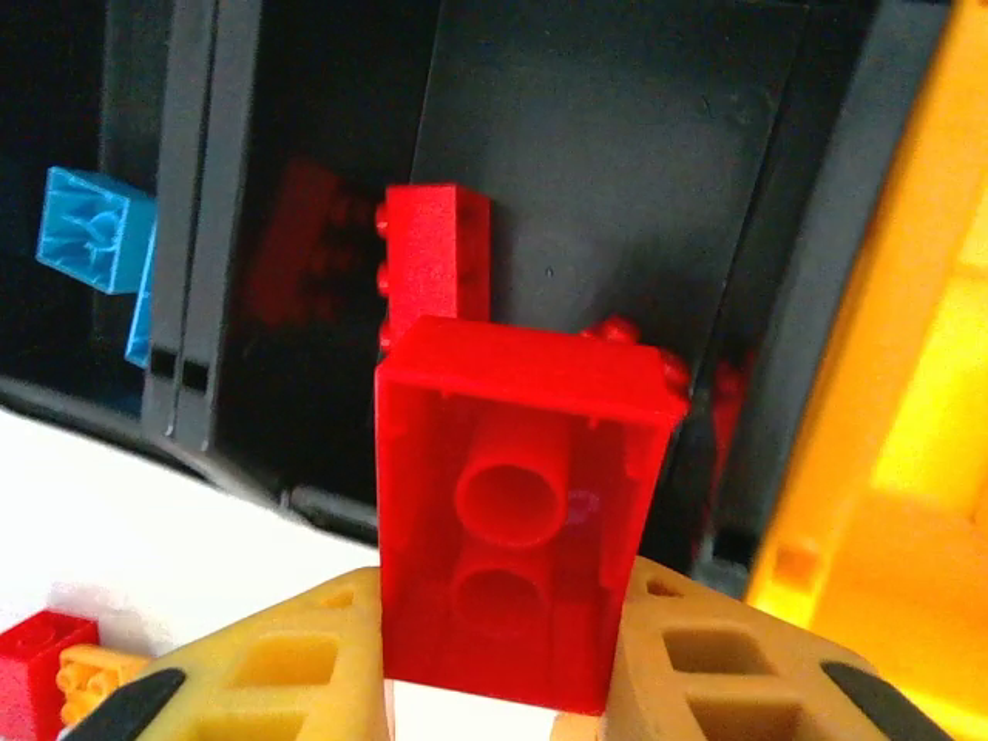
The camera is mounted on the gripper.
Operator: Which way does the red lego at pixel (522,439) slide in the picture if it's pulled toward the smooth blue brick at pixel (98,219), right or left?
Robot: left
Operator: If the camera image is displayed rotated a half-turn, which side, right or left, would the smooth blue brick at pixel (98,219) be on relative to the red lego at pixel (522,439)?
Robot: right
